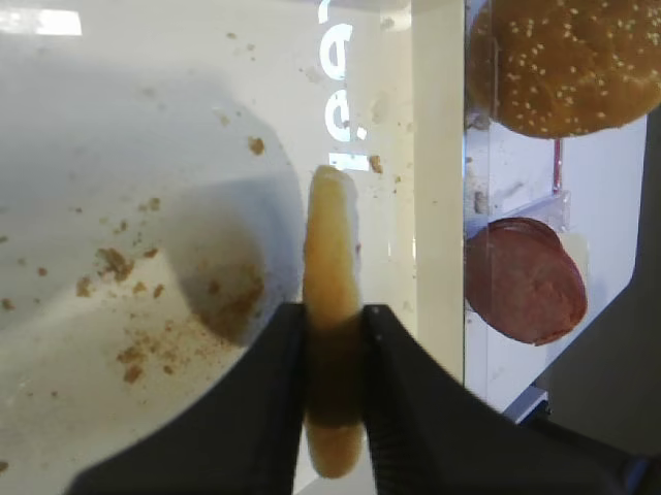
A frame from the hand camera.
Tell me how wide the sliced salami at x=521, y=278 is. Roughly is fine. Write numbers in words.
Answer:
Fifty-eight millimetres
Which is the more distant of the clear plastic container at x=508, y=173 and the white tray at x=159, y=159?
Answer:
The clear plastic container
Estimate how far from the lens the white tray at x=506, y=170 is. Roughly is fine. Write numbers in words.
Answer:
Three hundred forty-nine millimetres
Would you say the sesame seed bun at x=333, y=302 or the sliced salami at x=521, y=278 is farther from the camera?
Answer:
The sliced salami
